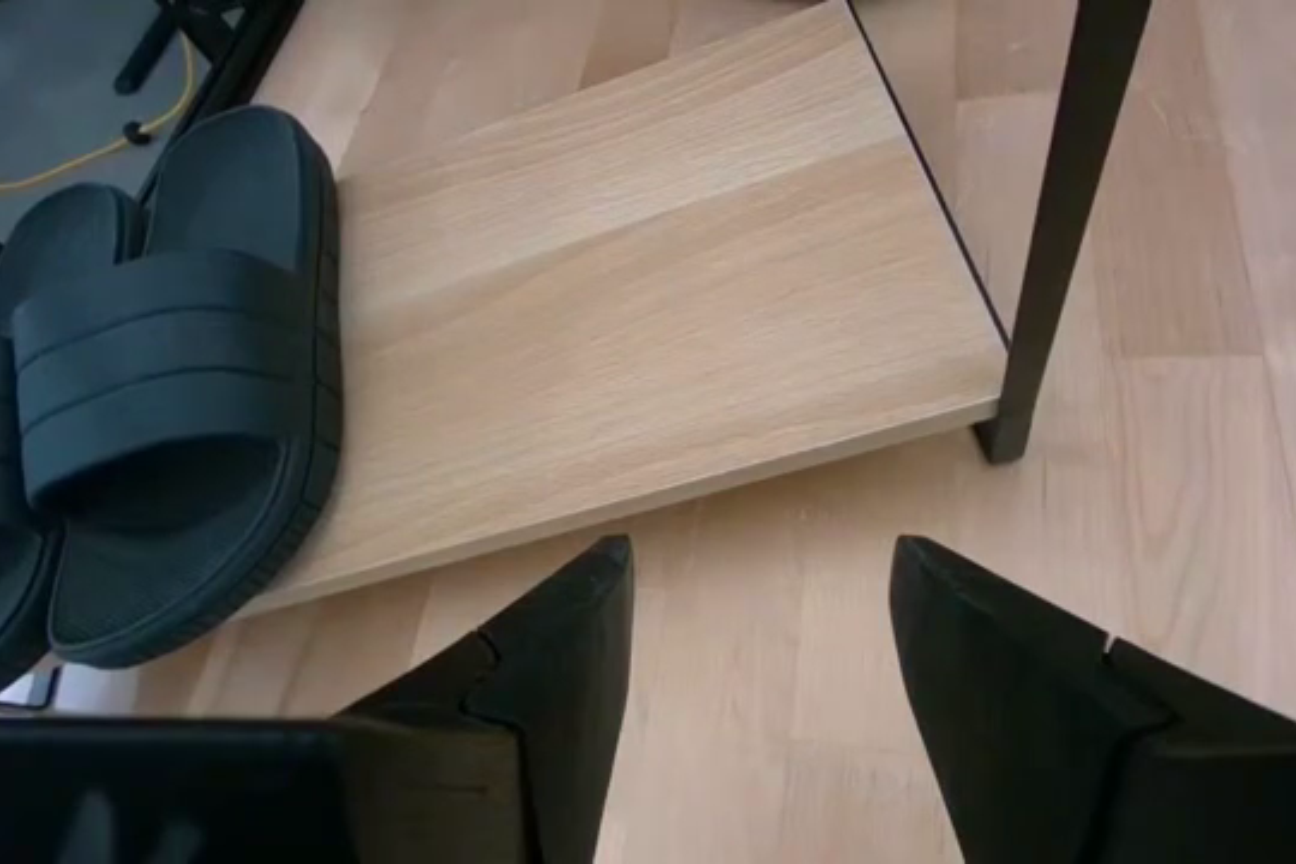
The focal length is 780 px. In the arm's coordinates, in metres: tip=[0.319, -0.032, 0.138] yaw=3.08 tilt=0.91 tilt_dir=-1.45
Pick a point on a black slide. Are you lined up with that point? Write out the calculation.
Black slide: at (178, 356)
Going straight down, the gripper lands at: (827, 750)
Gap right in the image ≈ -0.185 m
Gap up in the image ≈ 0.110 m
Image right, in the arm's axes = (cos(yaw), sin(yaw)) = (cos(3.08), sin(3.08)) = (-0.998, 0.062)
Image up, in the arm's axes = (-sin(yaw), cos(yaw)) = (-0.062, -0.998)
Move = gap right · image right + gap up · image up = -0.185 · (-0.998, 0.062) + 0.110 · (-0.062, -0.998) = (0.178, -0.121) m
Goal = tip + move = (0.319, -0.032) + (0.178, -0.121) = (0.497, -0.153) m
Distance to move = √(0.178² + (-0.121)²) = 0.215 m
Lined up (within 0.02 m)? 0.215 ≥ 0.02, so no
